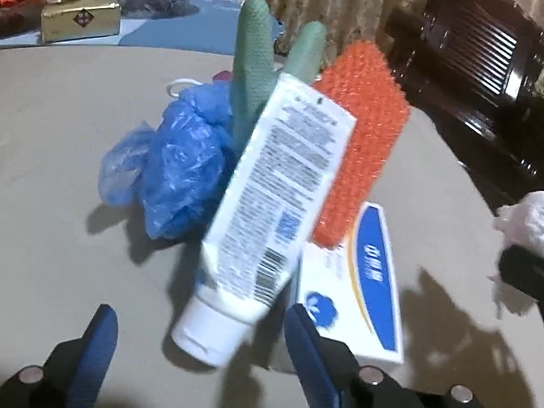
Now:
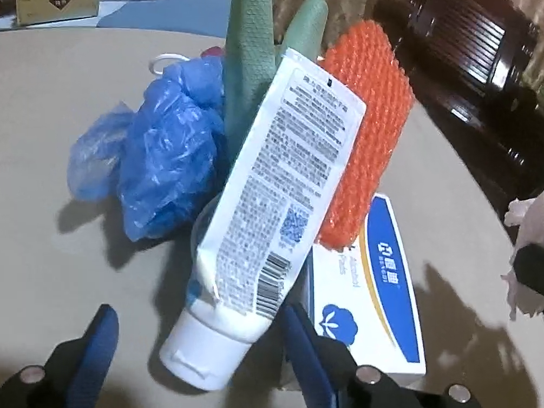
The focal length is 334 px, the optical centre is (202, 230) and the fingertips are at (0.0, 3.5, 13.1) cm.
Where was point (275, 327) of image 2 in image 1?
[272, 315]
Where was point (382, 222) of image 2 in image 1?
[372, 227]
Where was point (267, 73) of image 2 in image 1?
[267, 94]
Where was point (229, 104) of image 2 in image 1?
[235, 122]
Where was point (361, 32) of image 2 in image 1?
[356, 52]
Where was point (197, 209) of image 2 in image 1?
[208, 213]
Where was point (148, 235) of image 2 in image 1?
[165, 235]
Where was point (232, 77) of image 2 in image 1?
[238, 98]
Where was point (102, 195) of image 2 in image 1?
[127, 200]
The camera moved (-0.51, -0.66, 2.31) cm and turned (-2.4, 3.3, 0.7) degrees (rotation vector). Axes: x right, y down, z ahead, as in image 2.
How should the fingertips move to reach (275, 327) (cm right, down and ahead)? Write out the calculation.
In image 1: (272, 315)
Lens distortion: small
With the camera's turn undone = (272, 315) rotated by (2.4, -3.3, -0.7) degrees = (252, 299)
Disparity in y = 299 - 327 = -28 px
Pixels from centre = 299 - 230 = 69 px
Depth = (focal length * move down - pixels from centre * move ahead) / disparity = (334 * (-0.66) - 69 * 2.31) / (-28) = (-220.44 - 159.39) / (-28) = -379.83 / (-28) = 13.6 cm
Right of the camera ~ 3.1 cm
Down from the camera ~ 4.1 cm
From the fingertips = (right, down, depth) - fingertips = (3.1, 4.1, 13.6) - (0.0, 3.5, 13.1) = (3.1, 0.6, 0.5) cm
Would the fingertips close on that exact spot? maybe
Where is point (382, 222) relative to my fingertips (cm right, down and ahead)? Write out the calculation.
In image 1: (372, 227)
Lens distortion: large, but it has little effect on this depth
With the camera's turn undone = (372, 227) rotated by (2.4, -3.3, -0.7) degrees = (349, 211)
Disparity in x = 349 - 382 = -33 px
Pixels from centre = 349 - 202 = 147 px
Depth = (focal length * move right - pixels from centre * move ahead) / disparity = (334 * (-0.51) - 147 * 2.31) / (-33) = (-170.34 - 339.57) / (-33) = -509.91 / (-33) = 15.5 cm
Right of the camera ~ 9.3 cm
Down from the camera ~ -0.4 cm
From the fingertips = (right, down, depth) - fingertips = (9.3, -0.4, 15.5) - (0.0, 3.5, 13.1) = (9.3, -3.9, 2.4) cm
Would the fingertips close on that exact spot? no
